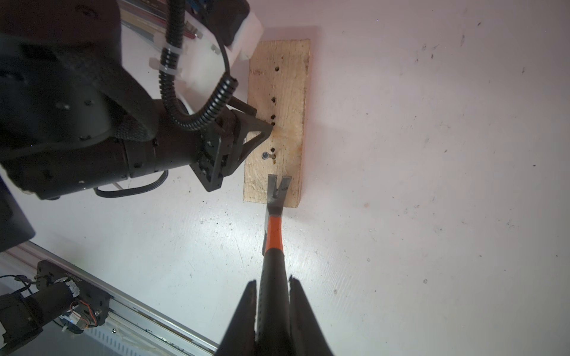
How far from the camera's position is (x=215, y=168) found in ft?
0.608

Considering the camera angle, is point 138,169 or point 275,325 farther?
point 138,169

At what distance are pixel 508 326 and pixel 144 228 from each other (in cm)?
58.2

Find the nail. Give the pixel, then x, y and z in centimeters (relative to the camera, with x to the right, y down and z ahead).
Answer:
[264, 155], at (-1.5, -2.9, 27.5)

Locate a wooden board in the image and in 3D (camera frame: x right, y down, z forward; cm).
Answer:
(289, 92), at (1.8, -10.3, 25.9)

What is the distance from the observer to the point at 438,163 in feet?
0.860

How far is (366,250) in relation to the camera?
0.295 metres

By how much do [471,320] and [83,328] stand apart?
713 mm

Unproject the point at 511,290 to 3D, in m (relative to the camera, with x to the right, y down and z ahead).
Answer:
(0.307, 0.136, 0.259)

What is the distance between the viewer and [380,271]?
0.293 metres

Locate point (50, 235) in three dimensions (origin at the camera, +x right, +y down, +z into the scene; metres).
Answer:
(-0.508, 0.121, 0.449)

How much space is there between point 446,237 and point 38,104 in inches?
15.51

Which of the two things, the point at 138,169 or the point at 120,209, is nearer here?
the point at 138,169

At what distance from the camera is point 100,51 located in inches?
3.36

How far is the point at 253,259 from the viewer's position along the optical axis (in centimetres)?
33.9

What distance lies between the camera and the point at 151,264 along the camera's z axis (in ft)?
1.281

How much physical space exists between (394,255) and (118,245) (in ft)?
1.652

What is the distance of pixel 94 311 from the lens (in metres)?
0.419

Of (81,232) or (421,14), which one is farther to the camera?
(81,232)
